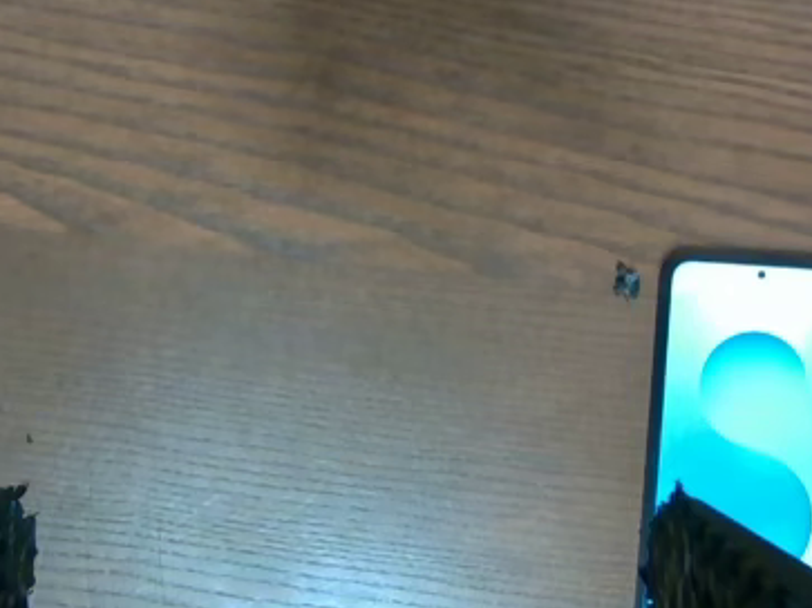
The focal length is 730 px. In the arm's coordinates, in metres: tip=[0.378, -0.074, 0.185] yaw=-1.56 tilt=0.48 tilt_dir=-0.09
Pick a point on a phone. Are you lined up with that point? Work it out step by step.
Phone: at (754, 307)
Where the gripper would land: (314, 375)
Offset right in the picture ~ 0.172 m
Offset up in the picture ~ 0.029 m
Picture right, in the arm's axes = (cos(yaw), sin(yaw)) = (cos(-1.56), sin(-1.56)) = (0.011, -1.000)
Picture up, in the arm's axes = (-sin(yaw), cos(yaw)) = (1.000, 0.011)
Move = offset right * picture right + offset up * picture up = 0.172 * (0.011, -1.000) + 0.029 * (1.000, 0.011) = (0.031, -0.172) m
New position = tip + move = (0.378, -0.074) + (0.031, -0.172) = (0.409, -0.246) m
Length of the move = sqrt(0.031**2 + (-0.172)**2) = 0.175 m
Lined up (within 0.02 m)? 0.175 >= 0.02, so no
